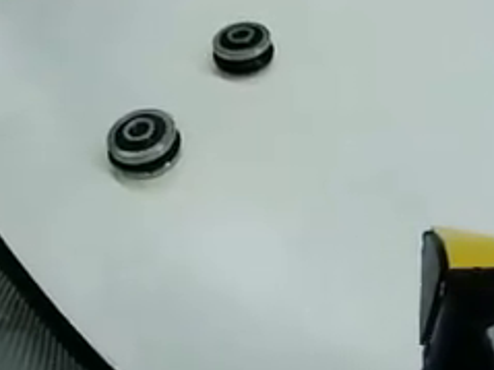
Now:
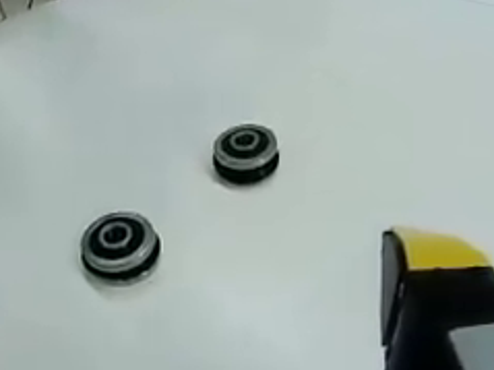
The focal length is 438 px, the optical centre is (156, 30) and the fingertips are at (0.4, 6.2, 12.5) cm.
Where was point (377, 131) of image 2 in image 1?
[358, 22]
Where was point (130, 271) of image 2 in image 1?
[154, 162]
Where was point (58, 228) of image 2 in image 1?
[79, 134]
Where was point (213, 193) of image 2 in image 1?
[217, 85]
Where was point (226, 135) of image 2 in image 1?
[223, 32]
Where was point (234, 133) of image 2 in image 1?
[230, 29]
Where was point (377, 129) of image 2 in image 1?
[358, 21]
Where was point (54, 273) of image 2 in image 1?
[82, 175]
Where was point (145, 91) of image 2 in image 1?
[137, 11]
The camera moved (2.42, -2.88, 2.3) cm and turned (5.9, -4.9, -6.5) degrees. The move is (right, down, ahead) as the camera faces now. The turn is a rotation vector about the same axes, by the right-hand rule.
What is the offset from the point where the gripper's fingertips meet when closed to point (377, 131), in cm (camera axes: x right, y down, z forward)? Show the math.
Same point in image 1: (358, 22)
Lens distortion: too large to triangulate
Depth by eye ≈ 27.7 cm
Right of the camera ≈ 15.7 cm
Down from the camera ≈ 7.2 cm
From the fingertips = (right, down, depth) - fingertips = (15.7, 7.2, 27.7) - (0.4, 6.2, 12.5) = (15.3, 1.0, 15.2) cm
Would the fingertips close on that exact spot? no
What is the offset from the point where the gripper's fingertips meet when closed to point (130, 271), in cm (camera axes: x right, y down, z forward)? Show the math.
Same point in image 1: (154, 162)
Lens distortion: too large to triangulate
Depth by eye ≈ 20.3 cm
Right of the camera ≈ -1.4 cm
Down from the camera ≈ 12.6 cm
From the fingertips = (right, down, depth) - fingertips = (-1.4, 12.6, 20.3) - (0.4, 6.2, 12.5) = (-1.8, 6.4, 7.8) cm
Would the fingertips close on that exact spot? no
